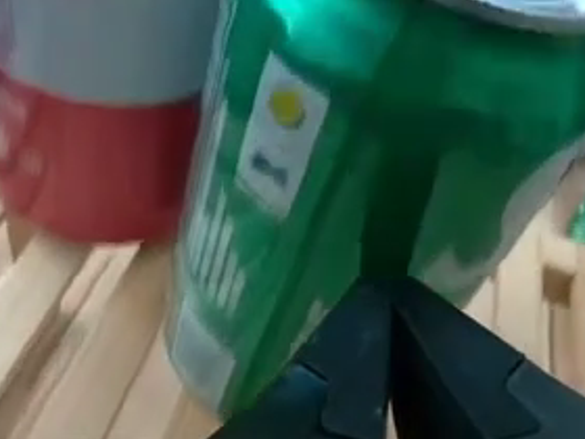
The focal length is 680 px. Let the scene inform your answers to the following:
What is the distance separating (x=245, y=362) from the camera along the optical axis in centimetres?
14.5

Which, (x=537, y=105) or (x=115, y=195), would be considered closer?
(x=537, y=105)

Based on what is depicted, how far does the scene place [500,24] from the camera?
8.8 centimetres

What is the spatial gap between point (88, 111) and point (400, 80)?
8.2cm

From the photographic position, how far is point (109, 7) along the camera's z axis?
0.130 m

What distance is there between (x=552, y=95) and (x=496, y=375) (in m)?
0.044

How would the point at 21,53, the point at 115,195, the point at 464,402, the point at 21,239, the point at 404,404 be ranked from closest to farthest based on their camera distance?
the point at 464,402
the point at 404,404
the point at 21,53
the point at 115,195
the point at 21,239

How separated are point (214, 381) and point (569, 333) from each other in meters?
0.125

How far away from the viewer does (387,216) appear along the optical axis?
0.106 m

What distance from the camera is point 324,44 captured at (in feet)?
0.305

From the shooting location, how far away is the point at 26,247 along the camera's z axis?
0.190m

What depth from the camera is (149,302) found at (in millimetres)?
186

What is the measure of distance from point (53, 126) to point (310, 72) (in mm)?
80

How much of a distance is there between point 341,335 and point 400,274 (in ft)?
0.116

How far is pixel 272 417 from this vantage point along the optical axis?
0.207 ft

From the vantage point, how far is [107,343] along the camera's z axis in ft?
0.582

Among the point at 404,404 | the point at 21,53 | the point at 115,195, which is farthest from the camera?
the point at 115,195

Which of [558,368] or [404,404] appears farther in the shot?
[558,368]

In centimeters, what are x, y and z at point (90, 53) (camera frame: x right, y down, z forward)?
(-4.1, -3.4, 13.7)

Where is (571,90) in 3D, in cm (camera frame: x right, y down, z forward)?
(4.0, -1.9, 9.5)

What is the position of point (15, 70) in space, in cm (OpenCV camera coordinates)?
(-5.8, -3.2, 14.5)

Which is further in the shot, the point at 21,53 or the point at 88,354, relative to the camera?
the point at 88,354
